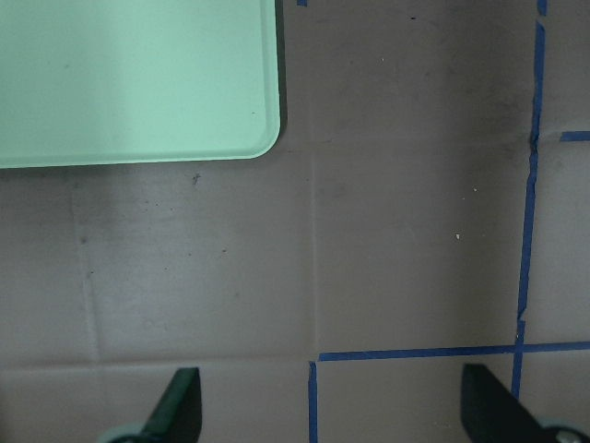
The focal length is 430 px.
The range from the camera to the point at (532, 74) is 42.6cm.
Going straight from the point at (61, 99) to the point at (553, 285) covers 55.1cm.
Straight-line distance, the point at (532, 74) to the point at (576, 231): 17.4cm.
